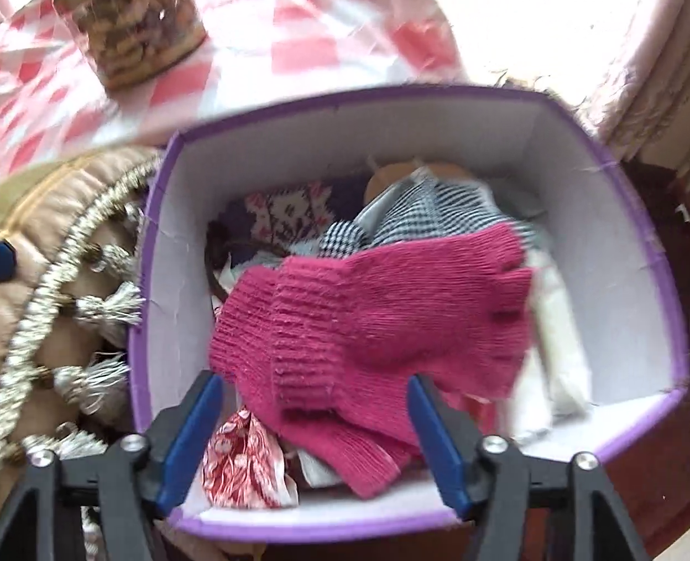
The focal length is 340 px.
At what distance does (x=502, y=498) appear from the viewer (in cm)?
5.7

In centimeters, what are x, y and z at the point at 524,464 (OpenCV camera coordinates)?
(4.5, 4.4, 6.6)

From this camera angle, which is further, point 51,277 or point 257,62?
point 257,62

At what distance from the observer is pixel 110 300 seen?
0.140 metres

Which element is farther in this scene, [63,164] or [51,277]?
[63,164]

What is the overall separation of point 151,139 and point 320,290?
0.194 m

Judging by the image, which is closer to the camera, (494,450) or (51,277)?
(494,450)

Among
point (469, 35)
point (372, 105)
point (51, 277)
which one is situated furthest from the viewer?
point (469, 35)

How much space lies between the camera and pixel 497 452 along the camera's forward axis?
7.1 centimetres

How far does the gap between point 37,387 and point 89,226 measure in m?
0.090

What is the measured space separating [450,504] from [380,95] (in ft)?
0.776

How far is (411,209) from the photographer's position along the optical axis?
20.4cm

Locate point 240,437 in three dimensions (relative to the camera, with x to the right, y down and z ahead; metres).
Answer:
(-0.057, 0.088, 0.169)

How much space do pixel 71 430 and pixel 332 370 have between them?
0.130 meters

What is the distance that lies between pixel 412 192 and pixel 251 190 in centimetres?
14.0

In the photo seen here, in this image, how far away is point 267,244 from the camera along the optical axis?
0.264 metres

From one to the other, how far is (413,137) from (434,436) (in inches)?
9.19

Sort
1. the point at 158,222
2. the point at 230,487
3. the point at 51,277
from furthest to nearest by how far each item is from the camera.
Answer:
the point at 158,222, the point at 230,487, the point at 51,277

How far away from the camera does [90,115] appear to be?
24.7cm

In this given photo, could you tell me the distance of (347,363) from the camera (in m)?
0.172

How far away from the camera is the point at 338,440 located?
0.163 meters

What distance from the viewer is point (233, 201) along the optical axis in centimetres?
27.7

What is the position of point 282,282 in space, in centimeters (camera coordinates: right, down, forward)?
(-3.2, 0.1, 17.1)
